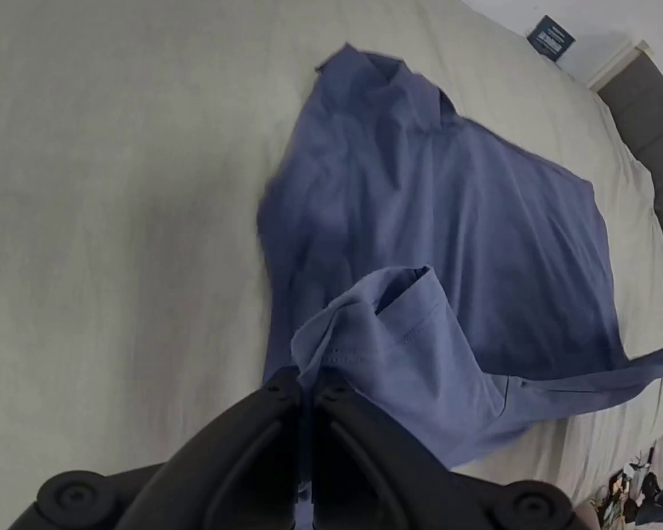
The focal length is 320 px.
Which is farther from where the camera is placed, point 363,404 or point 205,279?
point 205,279

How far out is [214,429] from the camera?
7.3 cm

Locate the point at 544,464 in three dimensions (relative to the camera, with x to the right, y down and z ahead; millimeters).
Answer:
(268, 256, 302)

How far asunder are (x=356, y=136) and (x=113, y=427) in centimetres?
31.7

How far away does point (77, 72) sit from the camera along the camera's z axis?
0.725 ft

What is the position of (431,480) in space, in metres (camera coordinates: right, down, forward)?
(0.021, 0.046, 0.057)

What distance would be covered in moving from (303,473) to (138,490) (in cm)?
5.6

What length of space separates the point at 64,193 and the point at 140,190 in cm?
6.8

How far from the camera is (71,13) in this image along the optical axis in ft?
0.756

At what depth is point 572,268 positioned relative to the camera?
0.400 metres

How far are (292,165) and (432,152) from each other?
16.5 centimetres

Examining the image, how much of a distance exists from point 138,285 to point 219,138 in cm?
14.5

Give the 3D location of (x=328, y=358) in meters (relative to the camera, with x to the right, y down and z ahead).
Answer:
(-0.001, 0.033, 0.110)

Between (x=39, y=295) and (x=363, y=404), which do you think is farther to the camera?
(x=39, y=295)

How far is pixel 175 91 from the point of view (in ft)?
0.840

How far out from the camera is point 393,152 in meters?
0.290

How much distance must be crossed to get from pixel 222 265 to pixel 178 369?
84 mm

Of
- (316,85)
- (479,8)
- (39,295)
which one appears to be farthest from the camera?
(479,8)

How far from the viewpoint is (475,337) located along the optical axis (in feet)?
0.958

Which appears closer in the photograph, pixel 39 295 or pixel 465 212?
pixel 39 295

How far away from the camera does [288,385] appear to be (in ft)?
0.319

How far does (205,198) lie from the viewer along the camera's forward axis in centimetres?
24.2

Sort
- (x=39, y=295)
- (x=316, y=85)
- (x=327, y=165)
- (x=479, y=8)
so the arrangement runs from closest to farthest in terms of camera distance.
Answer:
(x=39, y=295), (x=327, y=165), (x=316, y=85), (x=479, y=8)
